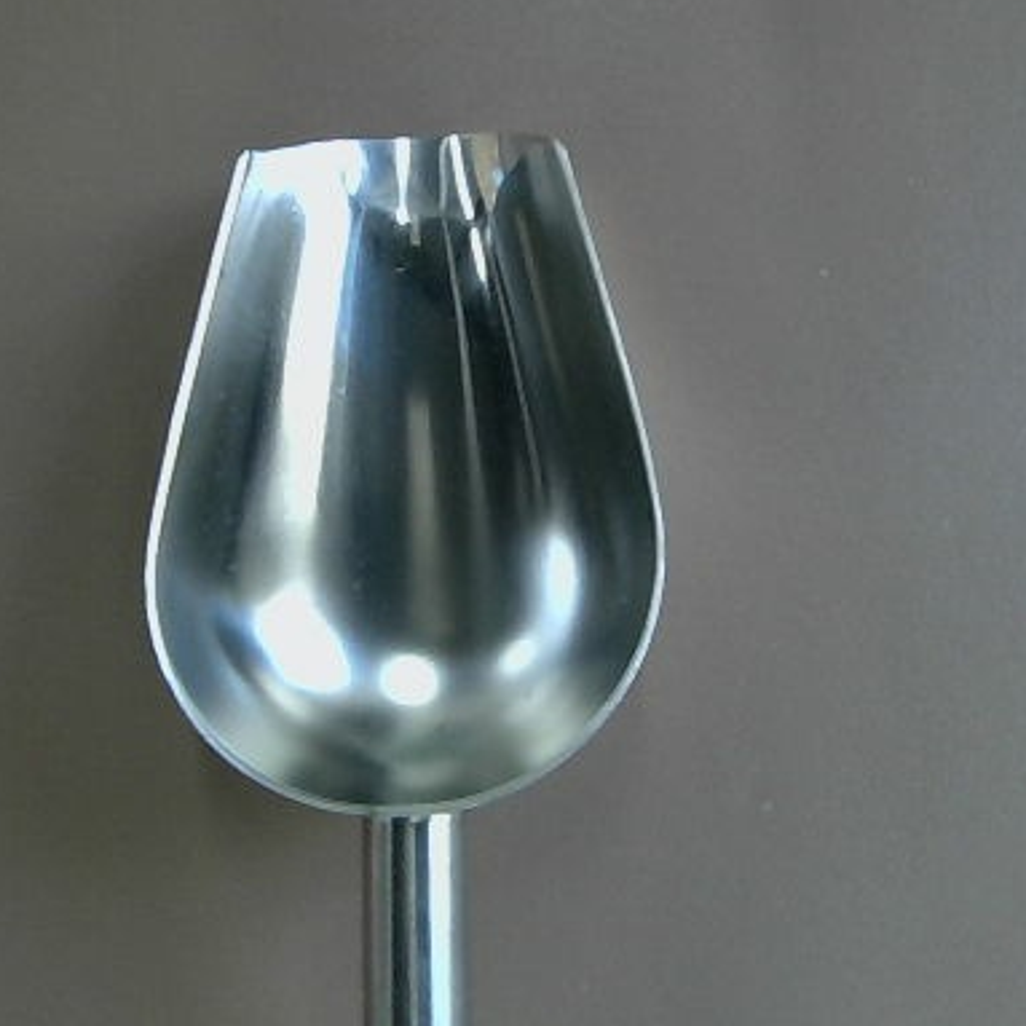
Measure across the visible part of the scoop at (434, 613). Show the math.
Physical size ≈ 9.4 cm
Edge pixels: (148, 613), (654, 613)
Size in the image = 654 − 148 = 506 px
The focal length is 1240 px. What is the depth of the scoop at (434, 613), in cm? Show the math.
Distance = focal length × physical size / size in the image = 1240 × 9.4 / 506 = 23.0 cm
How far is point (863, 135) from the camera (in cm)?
27.5
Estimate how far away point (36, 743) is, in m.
0.274
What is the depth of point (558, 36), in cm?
28.3
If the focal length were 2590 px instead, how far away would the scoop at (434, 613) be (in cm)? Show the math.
Distance = focal length × physical size / size in the image = 2590 × 9.4 / 506 = 48.1 cm
